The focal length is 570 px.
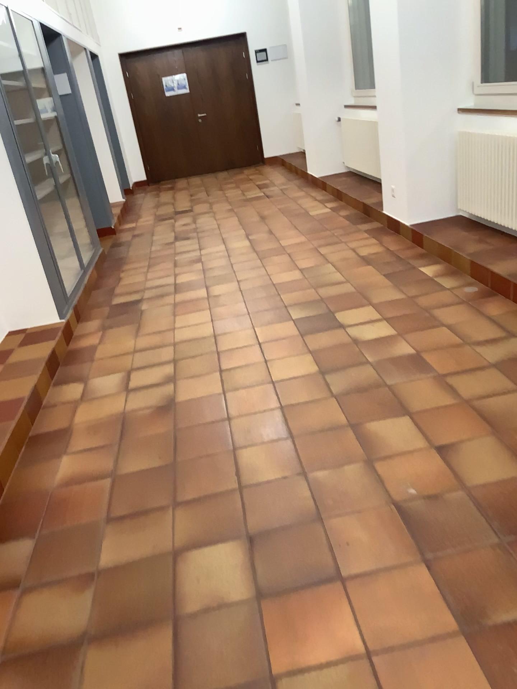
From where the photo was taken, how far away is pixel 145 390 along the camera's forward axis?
2.98 metres

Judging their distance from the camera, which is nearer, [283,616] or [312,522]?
[283,616]

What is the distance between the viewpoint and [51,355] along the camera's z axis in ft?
11.3

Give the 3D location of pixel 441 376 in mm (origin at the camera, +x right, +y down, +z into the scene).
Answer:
(848, 183, 2639)

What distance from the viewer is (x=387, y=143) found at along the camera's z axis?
15.3 feet

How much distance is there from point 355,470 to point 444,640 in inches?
28.4

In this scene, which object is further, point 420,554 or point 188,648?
point 420,554

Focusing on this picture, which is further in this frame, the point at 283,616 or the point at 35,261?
the point at 35,261

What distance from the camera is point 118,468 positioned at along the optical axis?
2.37 m

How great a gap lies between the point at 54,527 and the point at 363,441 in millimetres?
1207

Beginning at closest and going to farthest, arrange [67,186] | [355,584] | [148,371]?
[355,584]
[148,371]
[67,186]

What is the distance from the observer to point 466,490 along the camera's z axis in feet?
6.31

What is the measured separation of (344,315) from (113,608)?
2.22 m

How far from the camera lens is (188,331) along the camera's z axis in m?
3.62

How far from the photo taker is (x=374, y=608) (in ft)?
5.12

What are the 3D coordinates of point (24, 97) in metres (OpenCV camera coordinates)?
(-1.52, -1.57, 3.75)

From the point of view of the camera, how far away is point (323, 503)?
77.5 inches

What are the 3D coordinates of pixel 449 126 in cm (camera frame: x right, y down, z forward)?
(149, -163, 445)

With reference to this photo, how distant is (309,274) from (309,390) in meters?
1.71

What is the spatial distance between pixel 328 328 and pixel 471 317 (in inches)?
31.0

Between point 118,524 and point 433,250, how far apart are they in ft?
10.3

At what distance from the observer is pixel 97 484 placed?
229 centimetres

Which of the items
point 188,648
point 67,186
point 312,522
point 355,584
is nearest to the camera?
point 188,648
